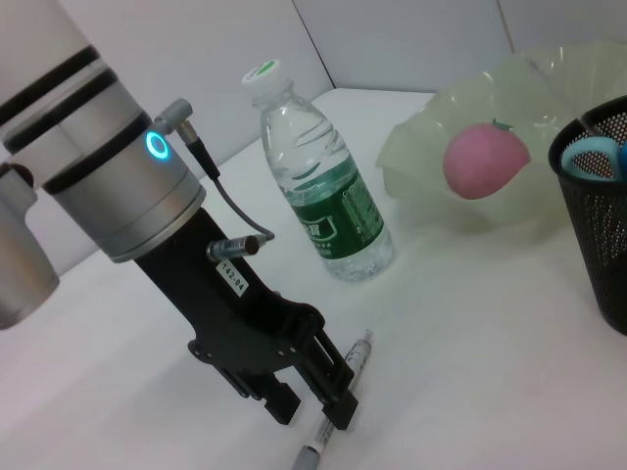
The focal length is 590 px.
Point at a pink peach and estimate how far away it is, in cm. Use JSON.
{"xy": [485, 157], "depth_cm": 44.3}
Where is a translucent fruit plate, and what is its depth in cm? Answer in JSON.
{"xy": [416, 147], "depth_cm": 53.4}
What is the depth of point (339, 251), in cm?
45.8
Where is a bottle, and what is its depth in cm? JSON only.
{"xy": [328, 196], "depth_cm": 43.3}
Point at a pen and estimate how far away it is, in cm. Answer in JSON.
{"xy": [359, 352], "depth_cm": 40.3}
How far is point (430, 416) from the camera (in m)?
0.342
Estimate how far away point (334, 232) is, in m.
0.447
